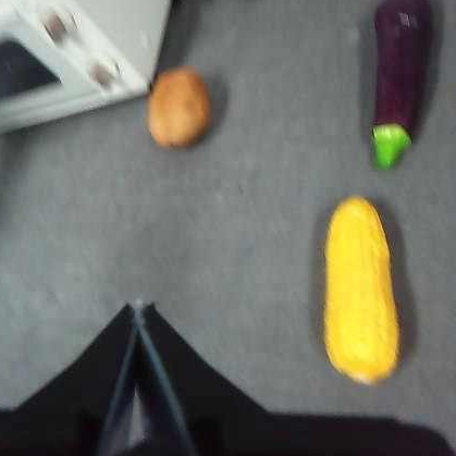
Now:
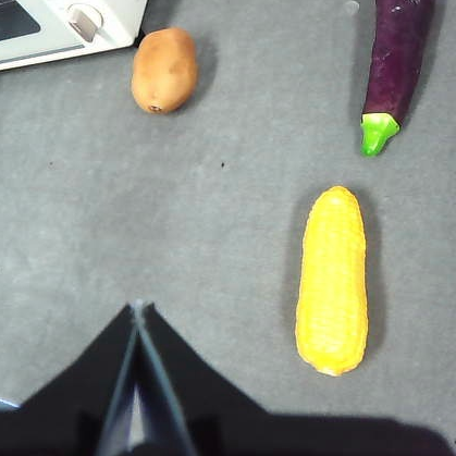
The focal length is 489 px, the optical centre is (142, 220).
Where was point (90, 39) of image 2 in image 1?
[108, 88]
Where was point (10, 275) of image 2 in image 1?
[39, 311]
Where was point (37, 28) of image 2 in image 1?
[58, 82]
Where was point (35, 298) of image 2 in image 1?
[64, 333]
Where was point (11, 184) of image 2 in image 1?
[38, 226]
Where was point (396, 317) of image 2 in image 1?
[427, 321]
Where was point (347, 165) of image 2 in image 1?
[363, 180]
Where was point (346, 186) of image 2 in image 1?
[364, 197]
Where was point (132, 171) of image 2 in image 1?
[153, 203]
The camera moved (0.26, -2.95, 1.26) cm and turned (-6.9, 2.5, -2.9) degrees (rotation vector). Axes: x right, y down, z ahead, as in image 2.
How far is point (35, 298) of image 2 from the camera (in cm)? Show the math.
Same point in image 1: (64, 333)
Lens distortion: small
Without the rotation = (64, 333) rotated by (6.9, -2.5, 2.9) degrees = (40, 268)
Parallax in y = 268 − 298 = -30 px
Pixels from centre = 268 − 220 = 48 px
Depth = (focal length × move down − pixels from centre × move ahead) / parallax = (489 × (-2.95) − 48 × 1.26) / (-30) = (-1442.55 − 60.48) / (-30) = -1503.03 / (-30) = 50.1 cm
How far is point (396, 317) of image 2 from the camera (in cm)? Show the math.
Same point in image 1: (427, 321)
Lens distortion: small
Without the rotation = (427, 321) rotated by (6.9, -2.5, 2.9) degrees = (390, 272)
Parallax in y = 272 − 317 = -45 px
Pixels from centre = 272 − 220 = 52 px
Depth = (focal length × move down − pixels from centre × move ahead) / parallax = (489 × (-2.95) − 52 × 1.26) / (-45) = (-1442.55 − 65.52) / (-45) = -1508.07 / (-45) = 33.5 cm
